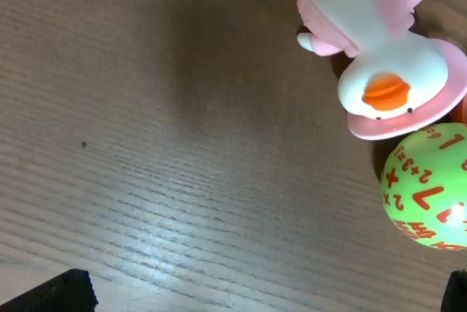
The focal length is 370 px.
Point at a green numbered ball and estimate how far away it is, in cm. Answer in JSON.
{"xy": [449, 181], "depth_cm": 16.6}
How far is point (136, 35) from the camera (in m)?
0.199
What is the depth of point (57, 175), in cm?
20.7
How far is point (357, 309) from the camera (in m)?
0.239
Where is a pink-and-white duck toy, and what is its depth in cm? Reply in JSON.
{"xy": [407, 78], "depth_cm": 16.7}
